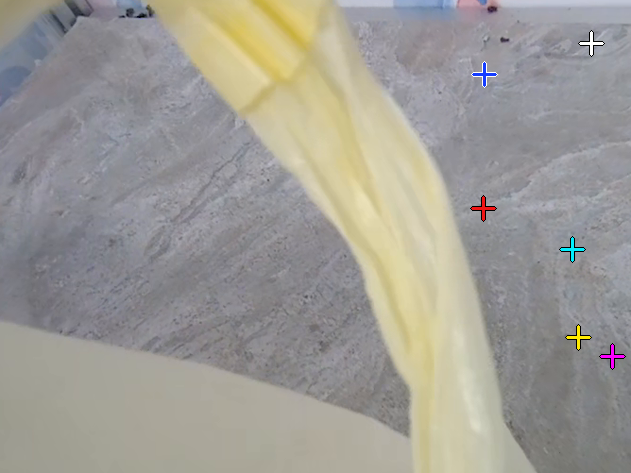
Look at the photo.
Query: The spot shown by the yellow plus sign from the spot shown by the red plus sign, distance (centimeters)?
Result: About 9.9 cm
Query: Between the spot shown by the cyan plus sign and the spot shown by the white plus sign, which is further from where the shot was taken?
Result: The spot shown by the white plus sign
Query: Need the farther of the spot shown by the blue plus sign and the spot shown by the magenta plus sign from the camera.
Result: The spot shown by the blue plus sign
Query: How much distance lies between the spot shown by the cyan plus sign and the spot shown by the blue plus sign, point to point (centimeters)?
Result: About 15.9 cm
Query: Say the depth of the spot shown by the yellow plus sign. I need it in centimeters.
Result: About 27.5 cm
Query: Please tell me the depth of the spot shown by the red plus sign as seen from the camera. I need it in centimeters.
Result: About 35.1 cm
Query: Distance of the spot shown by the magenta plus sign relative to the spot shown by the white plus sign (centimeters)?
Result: About 22.3 cm
